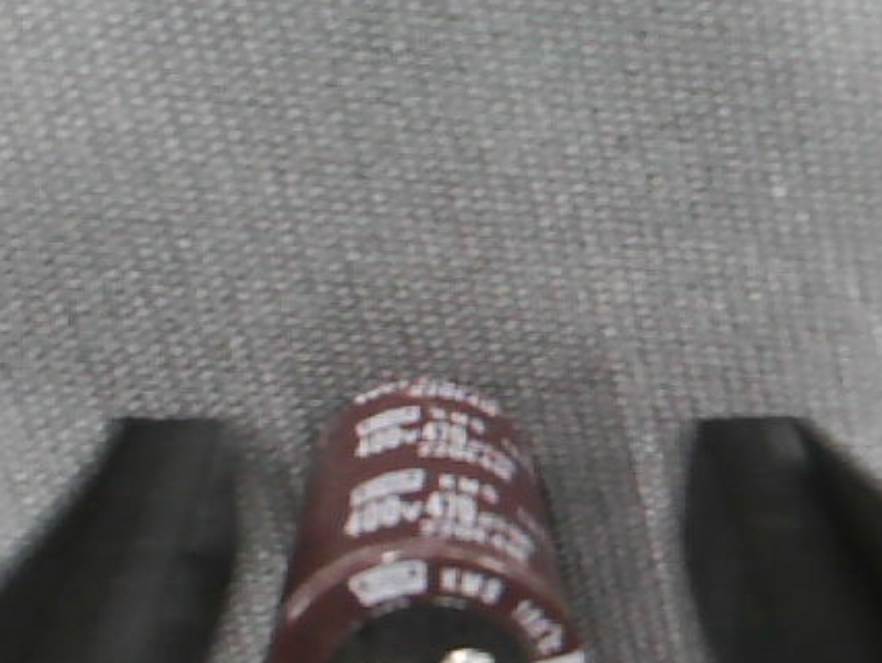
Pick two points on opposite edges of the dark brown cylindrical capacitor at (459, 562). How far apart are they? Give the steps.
True size ≈ 2.5 cm
Edges: (290, 562), (555, 562)
Size in pixels = 555 − 290 = 265 px
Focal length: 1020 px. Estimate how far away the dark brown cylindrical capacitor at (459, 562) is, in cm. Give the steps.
Depth = focal length × true size / size in pixels = 1020 × 2.5 / 265 = 9.6 cm
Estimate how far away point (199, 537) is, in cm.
9.7
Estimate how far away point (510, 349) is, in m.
0.135
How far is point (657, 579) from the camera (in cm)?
14.3
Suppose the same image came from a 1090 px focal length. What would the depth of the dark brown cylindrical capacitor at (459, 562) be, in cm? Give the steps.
Depth = focal length × true size / size in pixels = 1090 × 2.5 / 265 = 10.3 cm
